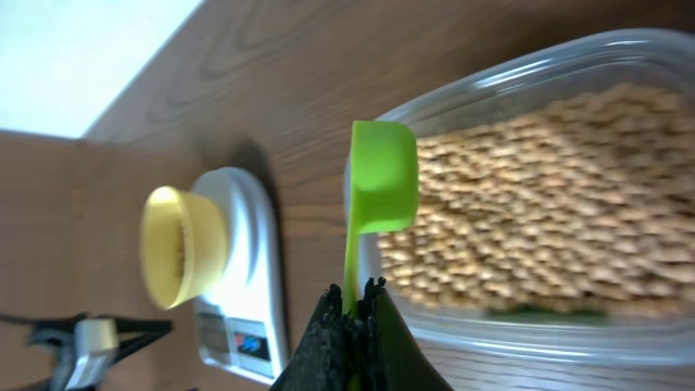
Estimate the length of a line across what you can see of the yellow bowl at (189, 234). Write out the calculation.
Real span ≈ 10.1 cm
Edge pixels: (184, 191), (184, 301)
Apparent span = 301 - 191 = 110 px
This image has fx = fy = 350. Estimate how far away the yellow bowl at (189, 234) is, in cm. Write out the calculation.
Distance from the camera = focal length × real span / apparent span = 350 × 10.1 / 110 = 32.1 cm
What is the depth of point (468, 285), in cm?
17.2
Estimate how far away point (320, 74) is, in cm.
32.7
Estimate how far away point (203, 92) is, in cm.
48.0
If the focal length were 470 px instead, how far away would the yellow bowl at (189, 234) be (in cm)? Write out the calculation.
Distance from the camera = focal length × real span / apparent span = 470 × 10.1 / 110 = 43.2 cm
